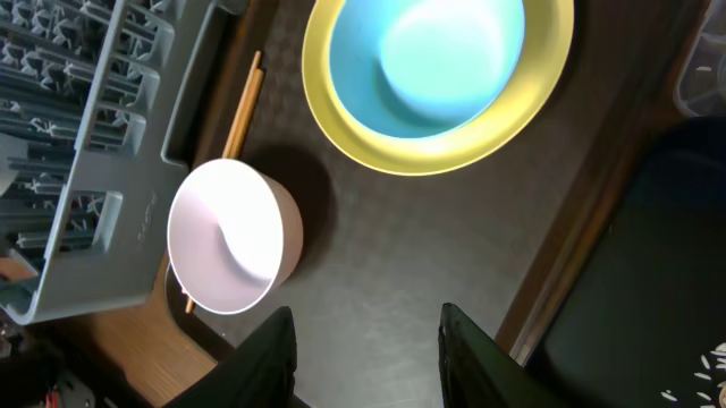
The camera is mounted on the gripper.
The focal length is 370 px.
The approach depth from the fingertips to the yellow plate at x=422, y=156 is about 0.17 meters.
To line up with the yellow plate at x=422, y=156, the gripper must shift right.
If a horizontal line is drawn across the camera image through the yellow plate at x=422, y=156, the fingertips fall below it.
